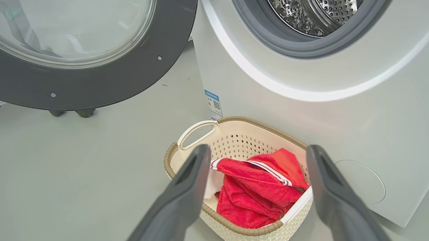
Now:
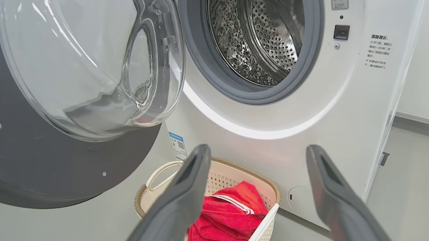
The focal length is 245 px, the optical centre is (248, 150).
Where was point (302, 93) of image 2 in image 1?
[369, 41]
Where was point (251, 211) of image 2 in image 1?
[289, 183]
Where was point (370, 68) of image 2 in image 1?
out of view
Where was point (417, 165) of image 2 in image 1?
out of view
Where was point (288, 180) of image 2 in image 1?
[335, 151]
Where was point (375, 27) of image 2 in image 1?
out of view
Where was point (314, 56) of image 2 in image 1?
out of view
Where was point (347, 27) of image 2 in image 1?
out of view
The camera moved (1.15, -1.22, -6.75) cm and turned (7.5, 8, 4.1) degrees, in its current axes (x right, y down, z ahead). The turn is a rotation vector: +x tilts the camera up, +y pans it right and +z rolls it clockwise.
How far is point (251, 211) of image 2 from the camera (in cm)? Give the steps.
Same point in image 1: (289, 183)
Lens distortion: small
With the camera's turn undone = (289, 183) rotated by (-7.5, -8, -4.1) degrees = (258, 214)
Shift in x = 258 - 251 = 7 px, too small to triangulate
Estimated depth ≈ 51.3 cm
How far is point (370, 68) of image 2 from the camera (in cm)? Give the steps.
Same point in image 1: out of view, so can't triangulate
Estimated depth ≈ 34.9 cm
